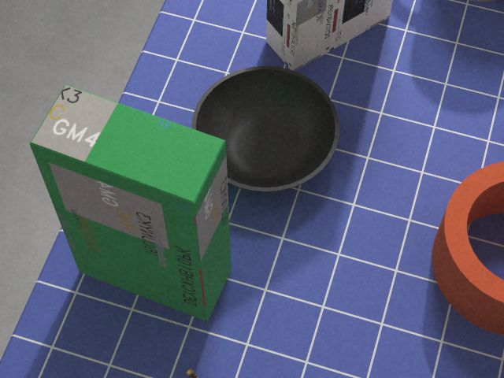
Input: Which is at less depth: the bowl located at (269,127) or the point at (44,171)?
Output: The nearer one is the point at (44,171).
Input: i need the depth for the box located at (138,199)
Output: I'd say 507 millimetres.
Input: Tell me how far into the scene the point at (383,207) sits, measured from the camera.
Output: 672 millimetres, roughly.
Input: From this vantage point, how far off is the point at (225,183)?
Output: The camera is 538 millimetres from the point at (225,183).
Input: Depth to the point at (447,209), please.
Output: Maybe 617 millimetres.
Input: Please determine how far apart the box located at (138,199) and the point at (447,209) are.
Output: It comes to 215 millimetres.
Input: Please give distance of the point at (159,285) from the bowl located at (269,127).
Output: Looks like 156 millimetres.
